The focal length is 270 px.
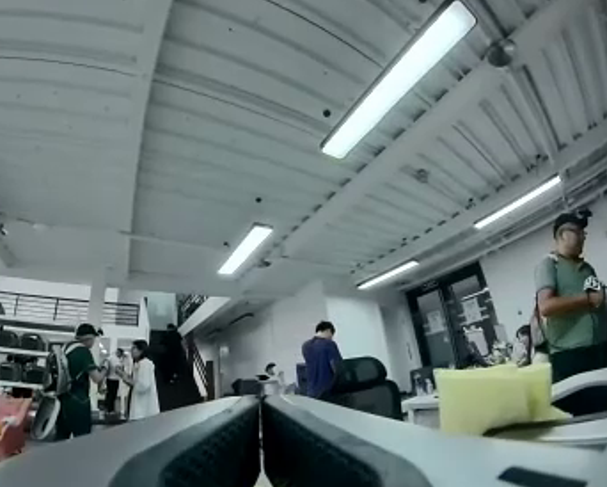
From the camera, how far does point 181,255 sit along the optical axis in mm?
3568

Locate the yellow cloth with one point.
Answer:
(494,395)

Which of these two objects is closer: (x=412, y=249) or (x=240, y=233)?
(x=240, y=233)

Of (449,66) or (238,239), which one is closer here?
(449,66)

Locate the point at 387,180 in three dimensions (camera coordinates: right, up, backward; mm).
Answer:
(899, 670, -2838)

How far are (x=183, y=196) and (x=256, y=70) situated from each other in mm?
1464

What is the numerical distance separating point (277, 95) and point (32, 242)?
3596 millimetres

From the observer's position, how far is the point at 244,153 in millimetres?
2192

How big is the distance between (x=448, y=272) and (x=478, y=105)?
3.839 metres

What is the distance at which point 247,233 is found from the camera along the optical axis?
2596 mm

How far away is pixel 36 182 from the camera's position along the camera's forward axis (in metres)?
1.770

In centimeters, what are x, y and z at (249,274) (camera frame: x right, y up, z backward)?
(-91.9, -53.0, -448.4)

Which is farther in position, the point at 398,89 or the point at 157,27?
the point at 398,89

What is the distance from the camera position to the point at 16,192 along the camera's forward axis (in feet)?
5.810

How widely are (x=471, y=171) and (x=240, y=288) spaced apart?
3.911m

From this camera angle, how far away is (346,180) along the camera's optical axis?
275.3 centimetres

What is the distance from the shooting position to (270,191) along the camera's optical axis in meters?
2.708

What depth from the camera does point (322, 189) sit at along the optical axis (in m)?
2.814
